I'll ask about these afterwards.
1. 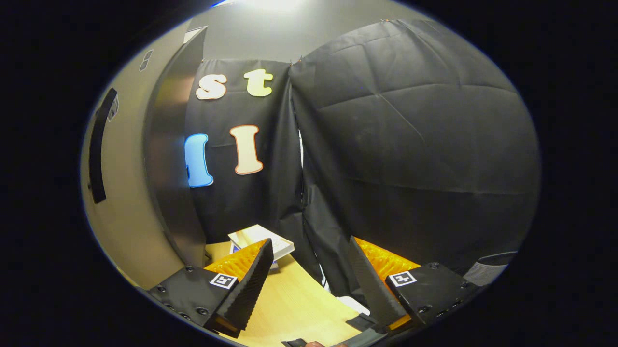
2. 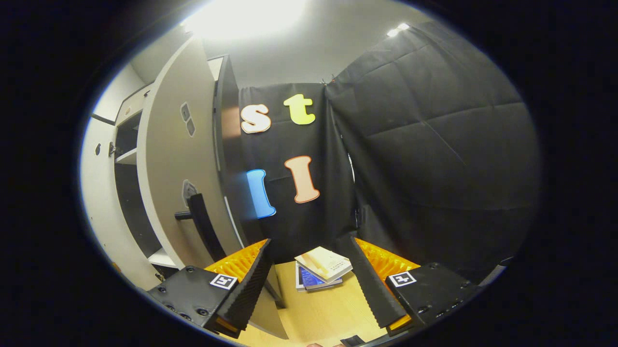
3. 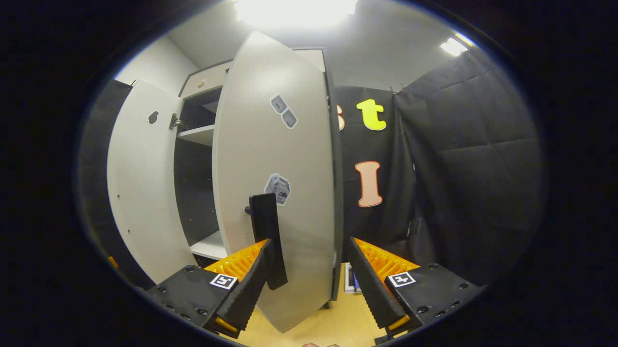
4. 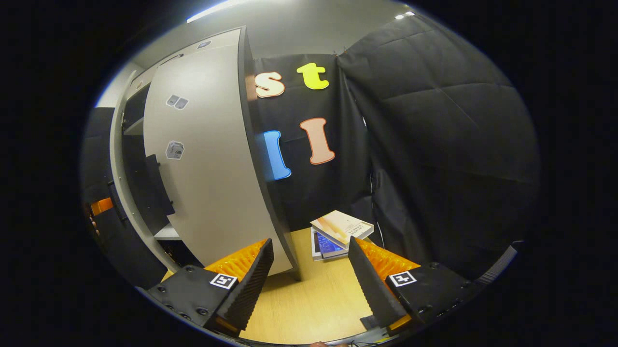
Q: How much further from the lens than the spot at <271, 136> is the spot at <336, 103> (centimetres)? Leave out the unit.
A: 13.2
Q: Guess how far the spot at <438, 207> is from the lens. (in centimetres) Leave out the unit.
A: 48.7
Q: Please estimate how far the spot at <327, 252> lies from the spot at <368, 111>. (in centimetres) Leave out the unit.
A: 81.9
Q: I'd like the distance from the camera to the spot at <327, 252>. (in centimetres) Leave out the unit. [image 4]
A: 52.1
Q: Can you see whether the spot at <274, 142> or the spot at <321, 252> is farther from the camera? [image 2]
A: spot at <274, 142>
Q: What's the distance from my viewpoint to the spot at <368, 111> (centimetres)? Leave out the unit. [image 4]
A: 74.1
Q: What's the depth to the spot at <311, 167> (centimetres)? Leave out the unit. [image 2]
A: 88.9
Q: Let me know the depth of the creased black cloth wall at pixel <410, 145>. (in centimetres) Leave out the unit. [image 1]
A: 38.2
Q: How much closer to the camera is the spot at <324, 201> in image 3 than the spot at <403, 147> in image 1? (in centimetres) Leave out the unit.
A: 10.0
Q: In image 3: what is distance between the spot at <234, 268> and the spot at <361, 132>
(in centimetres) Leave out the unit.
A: 91.7
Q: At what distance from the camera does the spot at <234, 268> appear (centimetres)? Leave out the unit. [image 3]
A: 8.1
